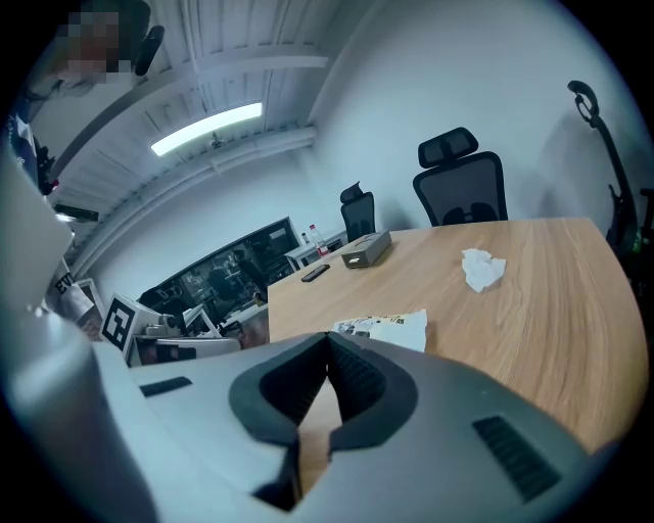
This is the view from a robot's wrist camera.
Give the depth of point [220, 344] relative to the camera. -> Around 14.9 centimeters.
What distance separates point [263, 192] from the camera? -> Around 256.3 centimeters.
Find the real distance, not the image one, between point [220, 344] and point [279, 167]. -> Around 315.1 centimeters.
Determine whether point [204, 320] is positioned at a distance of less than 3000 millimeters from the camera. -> Yes.
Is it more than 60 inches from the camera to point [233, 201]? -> Yes.
